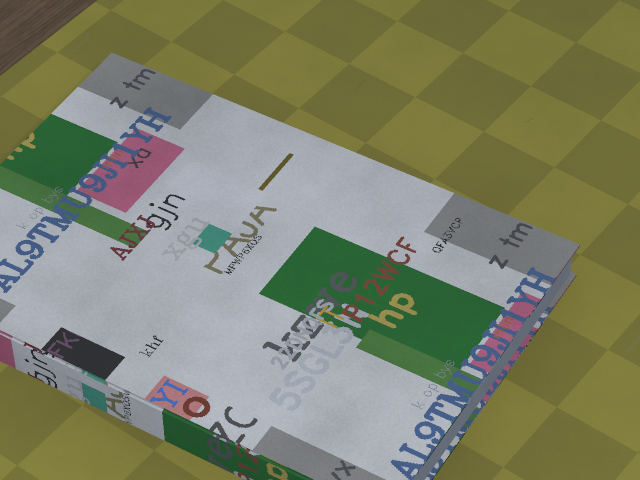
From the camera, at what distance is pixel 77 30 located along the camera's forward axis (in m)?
0.902

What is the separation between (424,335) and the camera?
2.501 feet

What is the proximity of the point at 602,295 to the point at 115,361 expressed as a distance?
0.593 ft

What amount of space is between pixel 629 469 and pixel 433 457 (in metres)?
0.067

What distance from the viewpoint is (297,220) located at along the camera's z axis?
80.2 centimetres

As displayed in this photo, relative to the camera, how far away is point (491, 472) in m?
0.742

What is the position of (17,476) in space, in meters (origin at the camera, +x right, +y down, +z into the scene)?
(-0.103, 0.081, 0.743)

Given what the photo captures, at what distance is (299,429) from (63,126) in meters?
0.175

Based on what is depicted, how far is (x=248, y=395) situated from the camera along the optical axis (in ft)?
2.442

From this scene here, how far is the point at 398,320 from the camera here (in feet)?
2.517

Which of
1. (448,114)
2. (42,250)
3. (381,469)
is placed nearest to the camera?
(381,469)

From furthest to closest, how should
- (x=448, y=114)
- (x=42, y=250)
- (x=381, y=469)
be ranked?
(x=448, y=114), (x=42, y=250), (x=381, y=469)

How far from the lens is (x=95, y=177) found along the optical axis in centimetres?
81.8

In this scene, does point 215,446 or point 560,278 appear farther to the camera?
point 560,278

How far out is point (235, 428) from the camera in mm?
734

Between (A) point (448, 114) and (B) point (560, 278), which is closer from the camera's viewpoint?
(B) point (560, 278)

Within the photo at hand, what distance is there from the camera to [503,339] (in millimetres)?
761

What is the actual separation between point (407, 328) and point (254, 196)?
8.6 centimetres

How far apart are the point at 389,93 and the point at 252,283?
0.130 m

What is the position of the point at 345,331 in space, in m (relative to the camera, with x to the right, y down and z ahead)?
(0.009, 0.032, 0.764)

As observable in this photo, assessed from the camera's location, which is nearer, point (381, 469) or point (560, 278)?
point (381, 469)

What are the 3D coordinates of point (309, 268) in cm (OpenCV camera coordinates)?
(-0.4, 1.0, 78.5)

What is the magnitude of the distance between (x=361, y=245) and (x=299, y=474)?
0.106m
